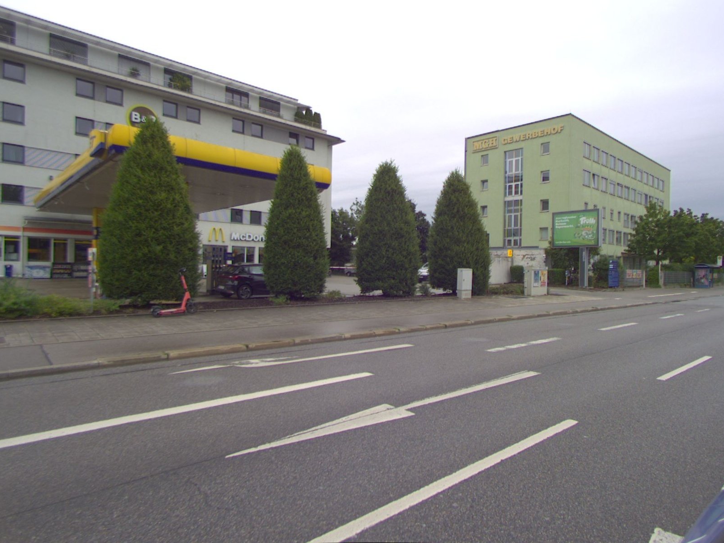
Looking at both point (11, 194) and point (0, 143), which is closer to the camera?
point (0, 143)

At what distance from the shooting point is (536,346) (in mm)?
9343

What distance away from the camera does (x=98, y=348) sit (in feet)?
26.6

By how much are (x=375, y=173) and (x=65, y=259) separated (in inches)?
1058

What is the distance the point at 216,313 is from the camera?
12.8 metres

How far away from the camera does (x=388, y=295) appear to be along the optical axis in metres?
19.1

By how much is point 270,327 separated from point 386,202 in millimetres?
9878

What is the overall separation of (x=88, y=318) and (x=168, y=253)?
2551 mm

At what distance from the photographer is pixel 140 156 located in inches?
504

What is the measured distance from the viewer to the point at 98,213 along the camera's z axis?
498 inches

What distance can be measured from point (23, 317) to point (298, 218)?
26.6 feet

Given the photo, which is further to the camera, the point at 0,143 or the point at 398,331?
the point at 0,143

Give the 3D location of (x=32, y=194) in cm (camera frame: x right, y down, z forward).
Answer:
(-2323, -522, 3242)

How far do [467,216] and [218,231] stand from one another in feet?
86.4

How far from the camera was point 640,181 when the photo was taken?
6572cm

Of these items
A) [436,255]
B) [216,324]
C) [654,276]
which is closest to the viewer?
[216,324]

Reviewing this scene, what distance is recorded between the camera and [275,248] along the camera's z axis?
1583 cm

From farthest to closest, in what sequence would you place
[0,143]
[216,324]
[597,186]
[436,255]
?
[597,186]
[0,143]
[436,255]
[216,324]

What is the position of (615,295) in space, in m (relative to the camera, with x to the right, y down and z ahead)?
(16.54, 1.48, 28.77)

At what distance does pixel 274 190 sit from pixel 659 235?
141 ft

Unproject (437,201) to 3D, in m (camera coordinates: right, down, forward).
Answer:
(3.95, -3.53, 23.38)

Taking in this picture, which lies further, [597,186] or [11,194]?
[597,186]

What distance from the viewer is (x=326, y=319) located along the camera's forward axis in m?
12.6
